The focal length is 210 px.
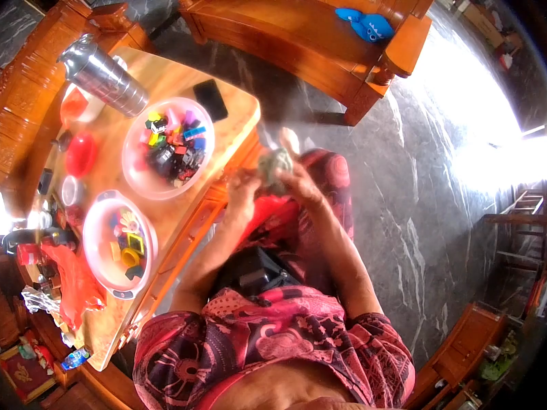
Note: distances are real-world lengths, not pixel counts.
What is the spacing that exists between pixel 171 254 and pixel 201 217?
213 mm

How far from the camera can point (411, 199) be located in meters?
1.139

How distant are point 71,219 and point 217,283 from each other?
65.1 centimetres

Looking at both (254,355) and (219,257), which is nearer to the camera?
(254,355)

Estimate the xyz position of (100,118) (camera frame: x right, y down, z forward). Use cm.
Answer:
(-68.8, -35.8, 58.0)

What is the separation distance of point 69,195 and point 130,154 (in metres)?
0.352

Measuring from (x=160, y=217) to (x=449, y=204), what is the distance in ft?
5.923

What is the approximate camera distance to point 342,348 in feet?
0.735

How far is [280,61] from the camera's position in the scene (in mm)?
989

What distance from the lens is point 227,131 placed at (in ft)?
1.867

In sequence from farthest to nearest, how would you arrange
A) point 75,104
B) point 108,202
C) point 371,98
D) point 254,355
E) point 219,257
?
point 371,98 > point 75,104 > point 108,202 > point 219,257 > point 254,355

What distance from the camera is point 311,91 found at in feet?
3.853

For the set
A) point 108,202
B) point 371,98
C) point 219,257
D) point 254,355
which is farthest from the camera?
point 371,98

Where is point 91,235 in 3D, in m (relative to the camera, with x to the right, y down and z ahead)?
(-0.555, 0.094, 0.463)

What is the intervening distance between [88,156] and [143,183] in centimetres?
37.9

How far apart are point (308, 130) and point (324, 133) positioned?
9.4cm

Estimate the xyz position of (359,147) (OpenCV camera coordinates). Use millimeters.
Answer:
(518, -340, 1150)

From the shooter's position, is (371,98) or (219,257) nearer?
(219,257)

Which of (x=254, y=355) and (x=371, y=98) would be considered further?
(x=371, y=98)

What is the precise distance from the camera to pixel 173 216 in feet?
1.851

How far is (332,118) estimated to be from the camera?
1.151 m

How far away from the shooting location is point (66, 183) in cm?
49.0

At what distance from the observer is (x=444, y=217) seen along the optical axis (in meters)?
1.177
